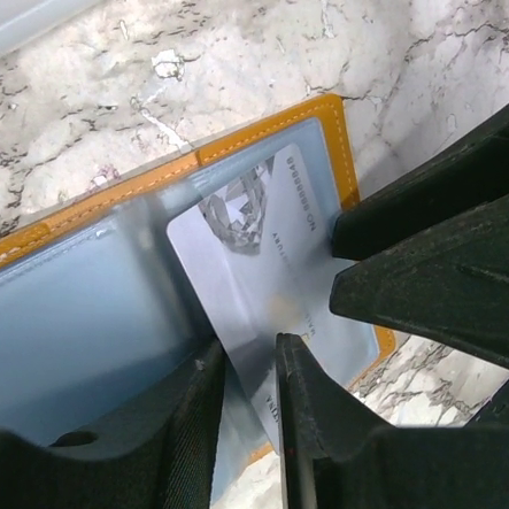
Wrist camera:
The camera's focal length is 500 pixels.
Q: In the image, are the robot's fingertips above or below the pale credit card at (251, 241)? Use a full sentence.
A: In the image, the robot's fingertips are below the pale credit card at (251, 241).
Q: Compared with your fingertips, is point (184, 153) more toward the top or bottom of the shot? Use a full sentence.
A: Point (184, 153) is nearer the top of the shot than the fingertips.
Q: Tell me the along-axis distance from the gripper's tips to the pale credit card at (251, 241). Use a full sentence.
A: The gripper's remaining advance to be level with the pale credit card at (251, 241) is 2.3 cm.
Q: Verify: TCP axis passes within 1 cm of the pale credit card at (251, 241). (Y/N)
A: N.
